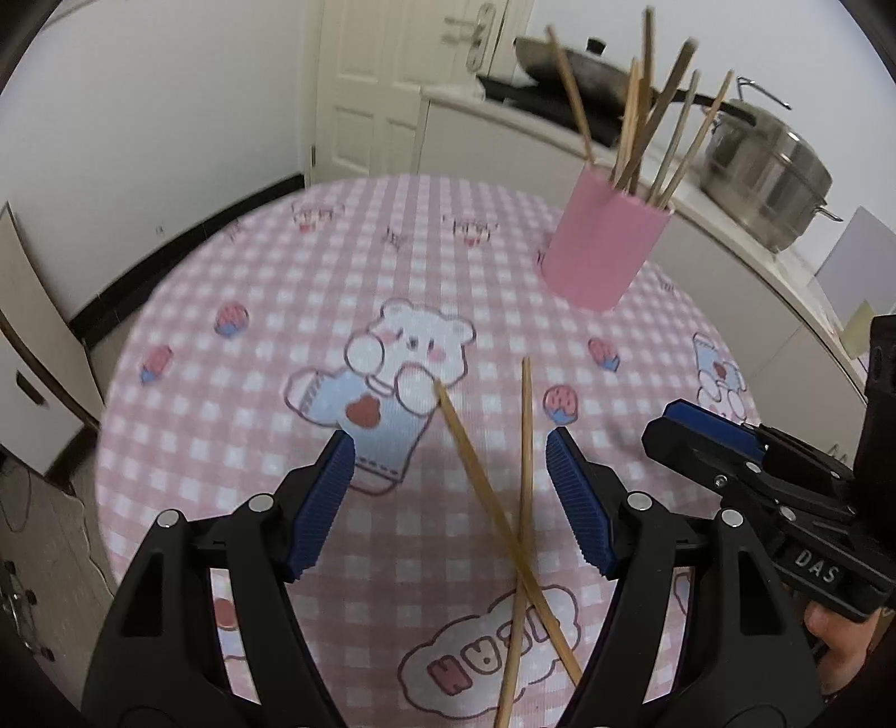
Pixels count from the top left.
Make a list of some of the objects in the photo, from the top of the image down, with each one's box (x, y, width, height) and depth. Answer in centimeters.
- frying pan: [514, 36, 241, 89], 43.2 cm
- wooden chopstick: [610, 58, 31, 126], 23.1 cm
- black stove: [477, 75, 145, 73], 45.1 cm
- pink cup: [541, 164, 130, 147], 22.9 cm

